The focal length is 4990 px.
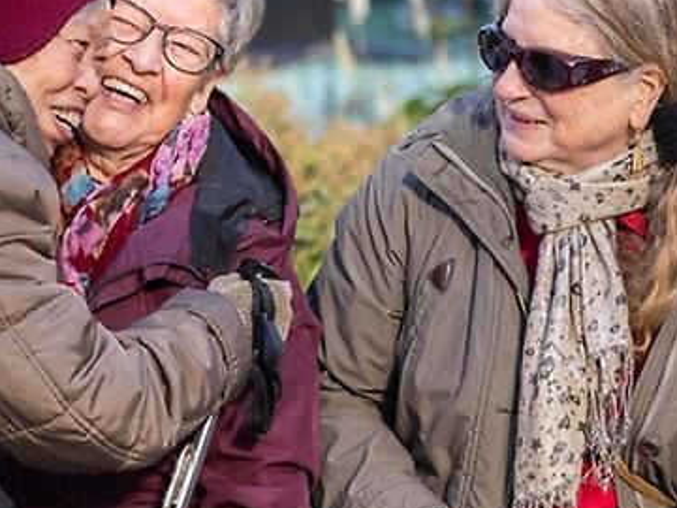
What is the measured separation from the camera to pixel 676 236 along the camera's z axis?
784cm

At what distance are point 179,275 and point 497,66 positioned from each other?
30.9 inches

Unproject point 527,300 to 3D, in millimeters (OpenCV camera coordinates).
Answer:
(301, 73, 7933)

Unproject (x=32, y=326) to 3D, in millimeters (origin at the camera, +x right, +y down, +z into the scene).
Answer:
(-376, 89, 6146)

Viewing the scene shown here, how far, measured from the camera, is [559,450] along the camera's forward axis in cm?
775

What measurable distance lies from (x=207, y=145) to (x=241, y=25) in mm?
305

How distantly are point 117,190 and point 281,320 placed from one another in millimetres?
558

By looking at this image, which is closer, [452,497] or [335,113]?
[452,497]

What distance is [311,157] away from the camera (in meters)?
12.4

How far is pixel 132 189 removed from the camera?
7751 millimetres

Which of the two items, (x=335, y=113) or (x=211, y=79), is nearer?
(x=211, y=79)

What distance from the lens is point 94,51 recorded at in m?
6.85

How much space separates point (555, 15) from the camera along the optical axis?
7.85 meters

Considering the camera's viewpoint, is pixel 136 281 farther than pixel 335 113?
No

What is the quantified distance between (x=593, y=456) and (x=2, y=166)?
6.53 ft

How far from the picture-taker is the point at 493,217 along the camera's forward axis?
7.98m

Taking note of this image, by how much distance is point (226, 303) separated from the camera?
695cm

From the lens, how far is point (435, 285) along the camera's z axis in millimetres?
8023

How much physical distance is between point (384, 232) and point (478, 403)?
1.24 ft

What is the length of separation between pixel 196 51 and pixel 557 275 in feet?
2.19

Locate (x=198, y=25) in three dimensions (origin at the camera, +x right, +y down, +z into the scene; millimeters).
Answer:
(-221, -361, 7878)
